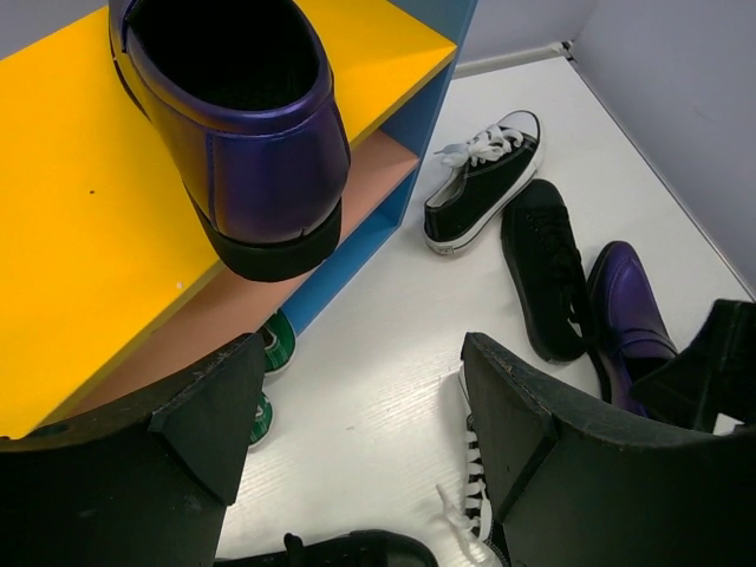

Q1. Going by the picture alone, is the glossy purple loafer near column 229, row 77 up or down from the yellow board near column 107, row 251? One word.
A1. up

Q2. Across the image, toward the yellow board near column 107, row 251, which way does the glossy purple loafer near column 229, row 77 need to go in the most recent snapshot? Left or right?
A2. left

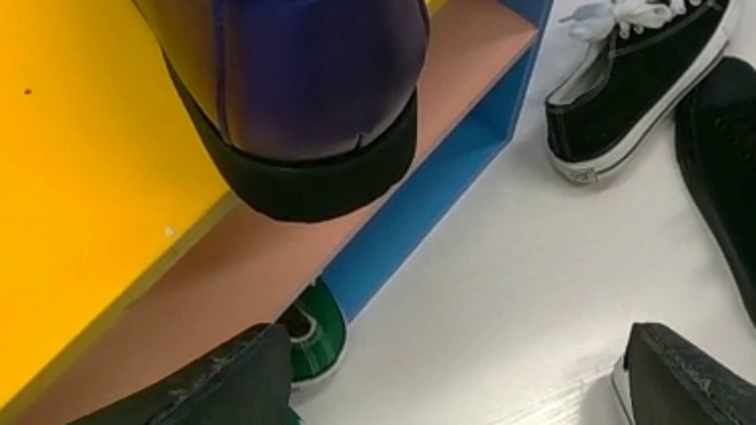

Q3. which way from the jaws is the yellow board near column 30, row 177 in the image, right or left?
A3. left

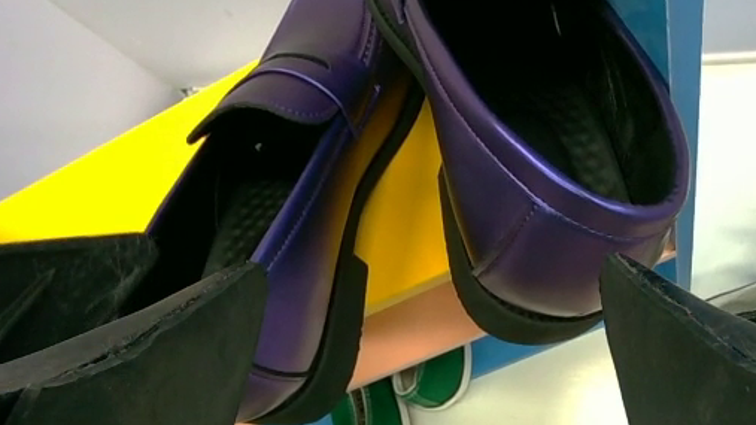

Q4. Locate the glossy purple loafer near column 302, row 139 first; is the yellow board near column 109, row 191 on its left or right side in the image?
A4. left

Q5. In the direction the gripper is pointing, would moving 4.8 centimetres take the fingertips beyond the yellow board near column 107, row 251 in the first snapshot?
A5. no

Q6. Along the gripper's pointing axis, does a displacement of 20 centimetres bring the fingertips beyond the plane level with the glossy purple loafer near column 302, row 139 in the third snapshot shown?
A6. yes

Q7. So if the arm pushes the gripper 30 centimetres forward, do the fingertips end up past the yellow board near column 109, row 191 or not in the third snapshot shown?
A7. yes

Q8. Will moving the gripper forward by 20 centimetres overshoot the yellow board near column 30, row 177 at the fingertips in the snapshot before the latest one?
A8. yes

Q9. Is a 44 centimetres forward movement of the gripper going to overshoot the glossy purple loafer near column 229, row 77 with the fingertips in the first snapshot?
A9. yes

